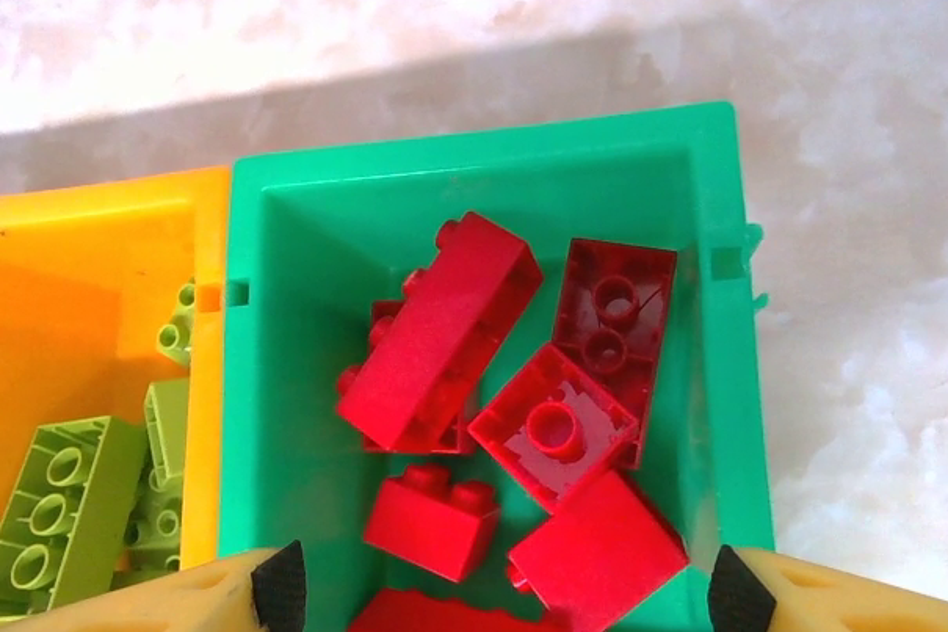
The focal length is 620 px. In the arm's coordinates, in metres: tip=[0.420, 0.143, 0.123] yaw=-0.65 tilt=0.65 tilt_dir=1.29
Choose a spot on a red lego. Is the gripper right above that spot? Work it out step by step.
Red lego: pixel (600, 555)
Spot straight below the gripper: (578, 518)
Gap right in the image ≈ 0.006 m
Gap up in the image ≈ -0.010 m
Image right, in the arm's axes = (cos(yaw), sin(yaw)) = (cos(-0.65), sin(-0.65)) = (0.796, -0.605)
Image up, in the arm's axes = (-sin(yaw), cos(yaw)) = (0.605, 0.796)
Move = gap right × image right + gap up × image up = 0.006 × (0.796, -0.605) + (-0.010) × (0.605, 0.796) = (-0.001, -0.012) m
Goal = tip + move = (0.420, 0.143) + (-0.001, -0.012) = (0.419, 0.131) m
Length of the move = √((-0.001)² + (-0.012)²) = 0.012 m
Lined up (within 0.02 m)? 0.012 < 0.02, so yes
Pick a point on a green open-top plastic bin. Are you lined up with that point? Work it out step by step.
Green open-top plastic bin: pixel (332, 223)
Spot straight below the gripper: (578, 518)
Gap right in the image ≈ -0.061 m
Gap up in the image ≈ 0.079 m
Image right, in the arm's axes = (cos(yaw), sin(yaw)) = (cos(-0.65), sin(-0.65)) = (0.796, -0.605)
Image up, in the arm's axes = (-sin(yaw), cos(yaw)) = (0.605, 0.796)
Move = gap right × image right + gap up × image up = -0.061 × (0.796, -0.605) + 0.079 × (0.605, 0.796) = (-0.001, 0.100) m
Goal = tip + move = (0.420, 0.143) + (-0.001, 0.100) = (0.419, 0.243) m
Length of the move = √((-0.001)² + 0.100²) = 0.100 m
Lined up (within 0.02 m)? 0.100 ≥ 0.02, so no
